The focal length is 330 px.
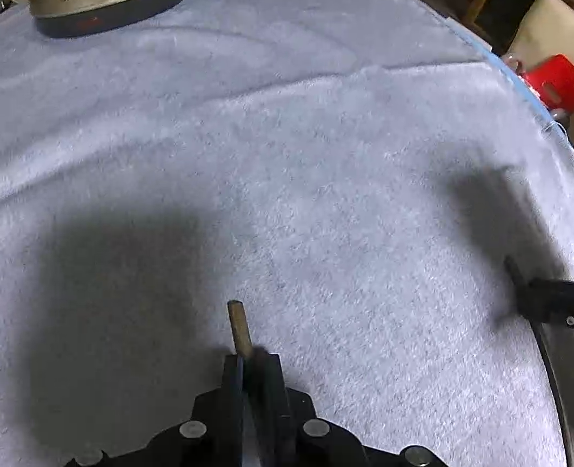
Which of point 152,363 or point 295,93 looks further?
point 295,93

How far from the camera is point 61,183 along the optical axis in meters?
0.138

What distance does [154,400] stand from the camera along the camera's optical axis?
0.106m

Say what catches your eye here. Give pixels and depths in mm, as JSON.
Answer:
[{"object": "cloth", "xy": [193, 152], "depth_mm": 159}]

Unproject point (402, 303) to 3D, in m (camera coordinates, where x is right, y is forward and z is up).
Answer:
(0.054, 0.143, -0.030)

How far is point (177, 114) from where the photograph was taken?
0.169 m

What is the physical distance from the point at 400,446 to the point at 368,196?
4.68 inches

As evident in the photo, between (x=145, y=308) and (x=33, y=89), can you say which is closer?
(x=145, y=308)

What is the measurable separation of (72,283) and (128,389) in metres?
0.052

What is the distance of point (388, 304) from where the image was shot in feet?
0.464

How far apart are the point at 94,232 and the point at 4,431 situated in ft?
0.332

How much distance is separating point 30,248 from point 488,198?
0.262 meters

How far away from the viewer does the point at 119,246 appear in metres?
0.130

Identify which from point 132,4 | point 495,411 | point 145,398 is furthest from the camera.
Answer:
point 132,4

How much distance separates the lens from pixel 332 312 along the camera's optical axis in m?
0.135

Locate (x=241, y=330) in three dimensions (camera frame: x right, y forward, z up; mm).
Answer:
(-17, 121, -36)

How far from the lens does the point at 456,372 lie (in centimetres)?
13.3

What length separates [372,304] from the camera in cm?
14.0
